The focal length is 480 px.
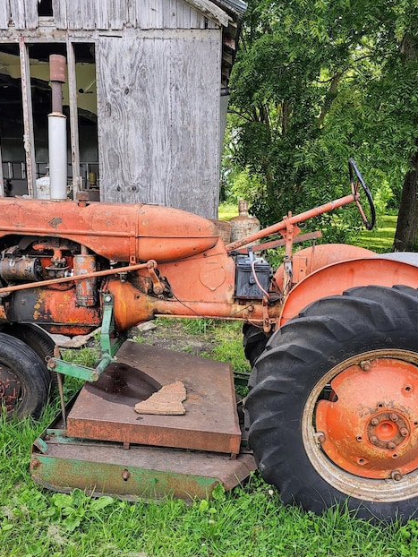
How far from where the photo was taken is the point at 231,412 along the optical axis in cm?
267

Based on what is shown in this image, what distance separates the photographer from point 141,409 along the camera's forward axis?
8.45 feet

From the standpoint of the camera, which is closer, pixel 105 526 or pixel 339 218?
pixel 105 526

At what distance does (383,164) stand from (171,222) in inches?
222

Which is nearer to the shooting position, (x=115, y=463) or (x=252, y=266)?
(x=115, y=463)

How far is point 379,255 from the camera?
256cm

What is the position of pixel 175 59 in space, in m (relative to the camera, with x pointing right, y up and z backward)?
(-0.34, 2.24, -5.11)

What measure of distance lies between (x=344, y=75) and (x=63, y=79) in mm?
8839

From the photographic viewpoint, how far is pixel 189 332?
17.1 ft

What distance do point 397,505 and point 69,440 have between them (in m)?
1.68

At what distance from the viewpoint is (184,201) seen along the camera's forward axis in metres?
5.40

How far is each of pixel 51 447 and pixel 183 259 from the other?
1.29 meters

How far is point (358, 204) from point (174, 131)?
294cm

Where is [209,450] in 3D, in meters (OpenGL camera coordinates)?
(0.00, -0.91, -2.49)

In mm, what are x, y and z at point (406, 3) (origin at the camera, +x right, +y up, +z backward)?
(2820, 3907, -7158)

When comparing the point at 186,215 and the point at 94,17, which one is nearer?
the point at 186,215

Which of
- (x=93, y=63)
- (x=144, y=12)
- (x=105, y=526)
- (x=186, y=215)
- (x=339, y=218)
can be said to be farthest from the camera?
(x=339, y=218)

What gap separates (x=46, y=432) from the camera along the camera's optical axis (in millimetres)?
2521

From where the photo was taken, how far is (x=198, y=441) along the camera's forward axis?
8.02 feet

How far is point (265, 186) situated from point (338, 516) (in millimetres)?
8036

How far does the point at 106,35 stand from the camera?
5.11m

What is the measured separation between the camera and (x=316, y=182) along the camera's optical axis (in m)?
7.95

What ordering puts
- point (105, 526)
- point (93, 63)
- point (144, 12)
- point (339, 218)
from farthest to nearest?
point (339, 218) > point (93, 63) > point (144, 12) > point (105, 526)
